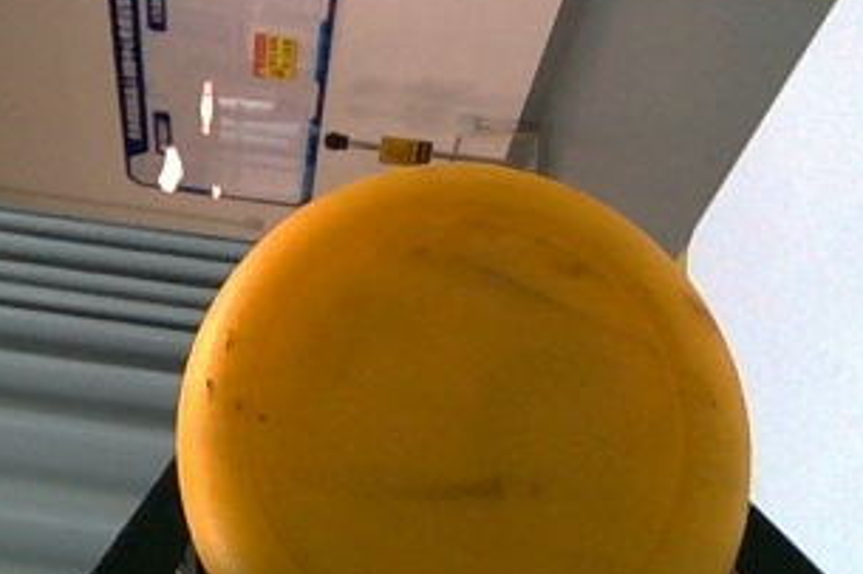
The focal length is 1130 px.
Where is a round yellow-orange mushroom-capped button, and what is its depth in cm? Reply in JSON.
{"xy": [462, 422], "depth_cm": 7.2}
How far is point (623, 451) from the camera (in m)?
0.071
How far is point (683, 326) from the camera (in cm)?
7.5
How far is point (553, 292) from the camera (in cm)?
7.4
